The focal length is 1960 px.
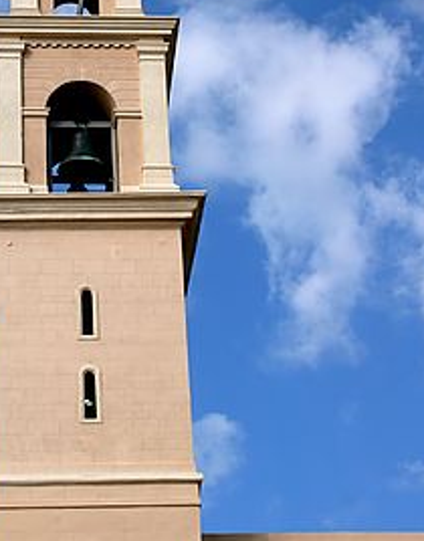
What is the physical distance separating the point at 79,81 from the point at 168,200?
2589mm

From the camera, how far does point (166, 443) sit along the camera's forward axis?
27.0 meters

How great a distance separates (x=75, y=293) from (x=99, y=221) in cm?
117

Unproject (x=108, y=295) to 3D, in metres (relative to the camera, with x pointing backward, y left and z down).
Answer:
(-27.85, 1.47, 0.36)

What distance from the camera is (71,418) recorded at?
88.6 ft

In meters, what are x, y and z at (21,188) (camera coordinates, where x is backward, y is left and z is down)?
(-28.42, 2.77, -1.18)

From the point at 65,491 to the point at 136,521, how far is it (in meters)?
1.03

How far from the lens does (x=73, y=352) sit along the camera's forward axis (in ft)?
90.0

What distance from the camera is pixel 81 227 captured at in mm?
28209

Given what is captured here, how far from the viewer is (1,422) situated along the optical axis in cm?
2689

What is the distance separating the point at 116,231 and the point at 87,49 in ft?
10.6

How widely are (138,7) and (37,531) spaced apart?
28.7ft

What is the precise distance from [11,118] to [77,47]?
5.44 ft

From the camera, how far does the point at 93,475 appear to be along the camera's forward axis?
26.6 meters

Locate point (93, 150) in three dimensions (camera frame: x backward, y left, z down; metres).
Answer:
(-29.52, 1.78, -1.81)

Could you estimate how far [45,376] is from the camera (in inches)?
1072

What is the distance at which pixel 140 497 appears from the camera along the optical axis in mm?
26572

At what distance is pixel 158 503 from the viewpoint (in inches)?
1046
